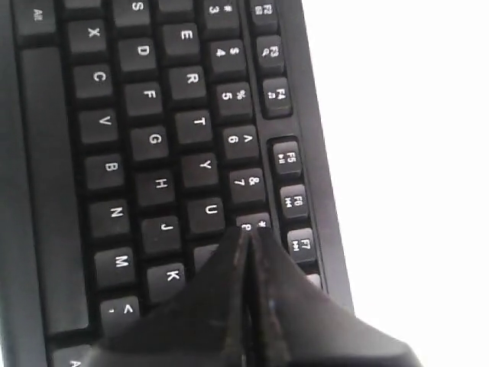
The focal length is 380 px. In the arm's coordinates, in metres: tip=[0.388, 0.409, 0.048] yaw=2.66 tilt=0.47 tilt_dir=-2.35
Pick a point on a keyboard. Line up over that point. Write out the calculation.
Keyboard: pixel (160, 121)
Spot straight below the gripper: (232, 257)
Offset right in the image ≈ -0.031 m
Offset up in the image ≈ 0.056 m
Image right, in the arm's axes = (cos(yaw), sin(yaw)) = (cos(2.66), sin(2.66)) = (-0.886, 0.463)
Image up, in the arm's axes = (-sin(yaw), cos(yaw)) = (-0.463, -0.886)
Move = offset right × image right + offset up × image up = -0.031 × (-0.886, 0.463) + 0.056 × (-0.463, -0.886) = (0.002, -0.064) m
Target = tip + move = (0.388, 0.409) + (0.002, -0.064) = (0.390, 0.345) m
Distance to move = √(0.002² + (-0.064)²) = 0.064 m
Lined up to begin with (within 0.02 m)? 0.064 ≥ 0.02, so no
